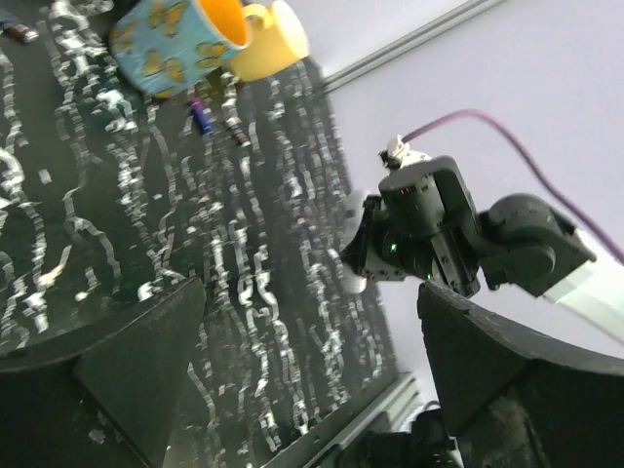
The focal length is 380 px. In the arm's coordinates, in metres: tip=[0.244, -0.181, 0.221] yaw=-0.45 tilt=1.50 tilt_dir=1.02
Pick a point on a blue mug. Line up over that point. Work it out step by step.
Blue mug: pixel (168, 43)
Where the gripper would land: (36, 363)
Gap right in the picture ≈ -0.026 m, after correcting for the viewing angle (in raw pixels, the point is right of the landing spot)
Gap up in the picture ≈ 0.275 m
Picture right, in the arm's axes = (cos(yaw), sin(yaw)) = (cos(-0.45), sin(-0.45)) = (0.900, -0.435)
Picture up, in the arm's axes = (-sin(yaw), cos(yaw)) = (0.435, 0.900)
Move = gap right × picture right + gap up × picture up = -0.026 × (0.900, -0.435) + 0.275 × (0.435, 0.900) = (0.096, 0.259) m
Goal = tip + move = (0.244, -0.181) + (0.096, 0.259) = (0.340, 0.078) m
Distance to move = √(0.096² + 0.259²) = 0.276 m
Lined up to begin with (within 0.02 m)? 0.276 ≥ 0.02, so no
